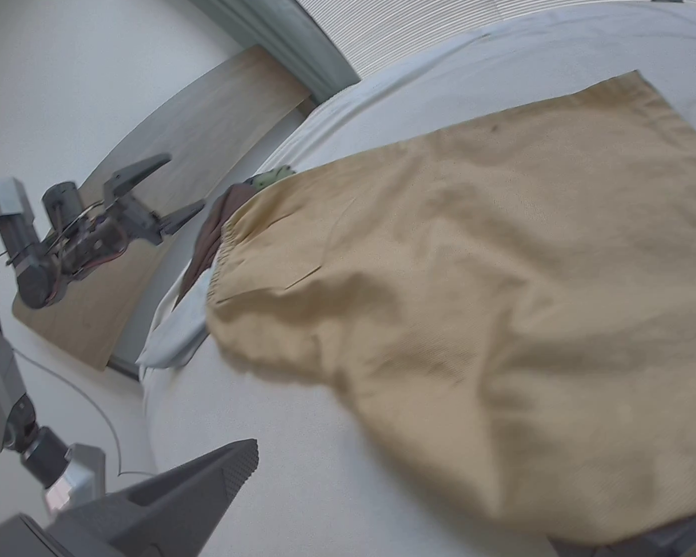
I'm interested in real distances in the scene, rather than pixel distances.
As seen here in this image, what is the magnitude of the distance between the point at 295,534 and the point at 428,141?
306 mm

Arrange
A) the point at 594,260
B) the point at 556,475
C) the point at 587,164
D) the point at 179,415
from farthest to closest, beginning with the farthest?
the point at 179,415 → the point at 587,164 → the point at 594,260 → the point at 556,475

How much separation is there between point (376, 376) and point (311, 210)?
0.668ft

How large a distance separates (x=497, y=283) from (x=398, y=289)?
0.172ft

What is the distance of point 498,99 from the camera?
0.224 metres

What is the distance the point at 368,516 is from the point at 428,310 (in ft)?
0.349

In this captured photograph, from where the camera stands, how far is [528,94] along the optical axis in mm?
197

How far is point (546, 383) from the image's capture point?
0.251 feet

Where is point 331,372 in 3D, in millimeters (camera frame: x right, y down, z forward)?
(-11, 56, 150)

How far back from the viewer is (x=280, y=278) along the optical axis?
194mm

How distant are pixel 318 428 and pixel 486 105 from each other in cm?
33.4

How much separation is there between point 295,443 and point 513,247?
0.562 feet

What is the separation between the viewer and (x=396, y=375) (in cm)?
12.3

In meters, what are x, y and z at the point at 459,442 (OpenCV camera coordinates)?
(0.044, 0.066, 0.085)

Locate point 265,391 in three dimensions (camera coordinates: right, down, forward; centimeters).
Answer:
(-6.7, 8.8, 19.0)

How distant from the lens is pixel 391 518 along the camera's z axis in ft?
0.264

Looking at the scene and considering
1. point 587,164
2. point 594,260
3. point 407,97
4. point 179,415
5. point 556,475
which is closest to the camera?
point 556,475

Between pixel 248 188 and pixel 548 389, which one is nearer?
pixel 548 389

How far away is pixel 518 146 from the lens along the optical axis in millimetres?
157

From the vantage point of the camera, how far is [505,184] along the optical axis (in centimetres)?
15.1

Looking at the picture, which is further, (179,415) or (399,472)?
(179,415)

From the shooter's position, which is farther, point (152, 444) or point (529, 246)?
point (152, 444)

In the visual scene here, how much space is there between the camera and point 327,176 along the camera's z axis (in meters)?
0.287
